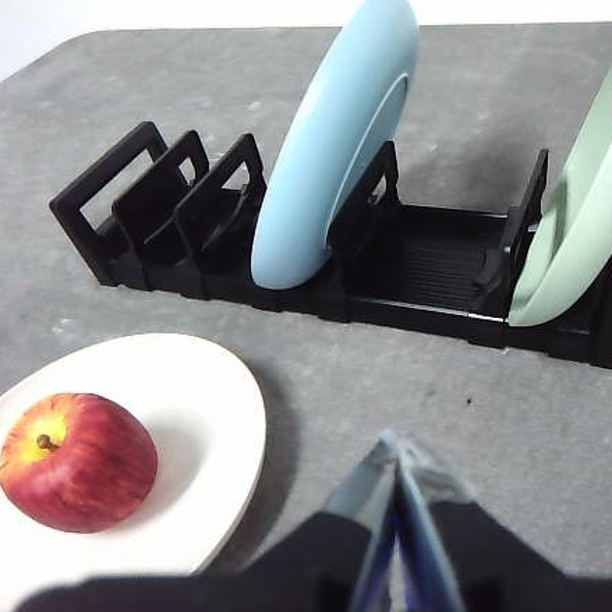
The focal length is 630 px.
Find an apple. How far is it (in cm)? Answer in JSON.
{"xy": [77, 463], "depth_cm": 30.3}
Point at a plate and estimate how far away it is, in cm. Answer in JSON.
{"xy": [205, 418], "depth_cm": 38.3}
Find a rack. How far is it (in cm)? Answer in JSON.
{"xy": [416, 272], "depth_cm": 44.9}
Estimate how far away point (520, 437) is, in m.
0.35
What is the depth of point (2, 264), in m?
0.55
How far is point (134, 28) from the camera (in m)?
0.91
